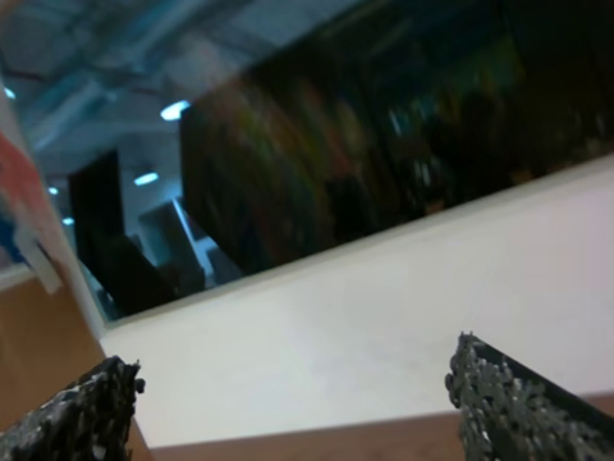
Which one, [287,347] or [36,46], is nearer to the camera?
[287,347]

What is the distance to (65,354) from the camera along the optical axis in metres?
1.02

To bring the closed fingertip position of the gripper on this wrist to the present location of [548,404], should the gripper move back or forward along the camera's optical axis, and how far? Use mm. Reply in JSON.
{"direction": "back", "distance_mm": 29}

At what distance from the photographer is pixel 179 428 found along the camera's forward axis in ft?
3.62

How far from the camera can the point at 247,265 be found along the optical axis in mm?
992

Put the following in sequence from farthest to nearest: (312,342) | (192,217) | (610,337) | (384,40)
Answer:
(192,217)
(312,342)
(384,40)
(610,337)

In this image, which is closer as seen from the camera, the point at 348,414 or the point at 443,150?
the point at 443,150

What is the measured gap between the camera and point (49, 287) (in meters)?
1.02

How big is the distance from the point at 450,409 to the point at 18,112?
1329 mm

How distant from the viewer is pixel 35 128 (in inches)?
43.64

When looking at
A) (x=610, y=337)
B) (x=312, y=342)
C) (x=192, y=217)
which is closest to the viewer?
(x=610, y=337)

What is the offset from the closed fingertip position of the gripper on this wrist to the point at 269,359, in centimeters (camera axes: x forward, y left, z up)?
(86.7, 8.2, -26.4)

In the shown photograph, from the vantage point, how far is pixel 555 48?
2.458 ft

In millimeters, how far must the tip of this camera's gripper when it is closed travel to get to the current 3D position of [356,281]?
772

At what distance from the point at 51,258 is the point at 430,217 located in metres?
0.94

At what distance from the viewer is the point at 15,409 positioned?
34.61 inches

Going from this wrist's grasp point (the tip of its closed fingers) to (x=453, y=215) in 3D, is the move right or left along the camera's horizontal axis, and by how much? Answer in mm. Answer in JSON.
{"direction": "right", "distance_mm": 276}

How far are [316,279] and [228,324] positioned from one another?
258 millimetres

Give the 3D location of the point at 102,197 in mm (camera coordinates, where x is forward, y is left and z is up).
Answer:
(1086, 554, 89)

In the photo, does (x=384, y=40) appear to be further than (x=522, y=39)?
Yes

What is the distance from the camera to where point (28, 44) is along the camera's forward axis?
3.520 ft

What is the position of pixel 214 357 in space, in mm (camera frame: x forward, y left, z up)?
(1012, 230, -314)

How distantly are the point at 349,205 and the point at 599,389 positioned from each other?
55.2 cm

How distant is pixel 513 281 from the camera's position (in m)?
0.76

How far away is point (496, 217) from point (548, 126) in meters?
0.19

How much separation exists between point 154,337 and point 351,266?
571 mm

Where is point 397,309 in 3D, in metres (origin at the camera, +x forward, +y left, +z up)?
(0.841, -0.177, -0.156)
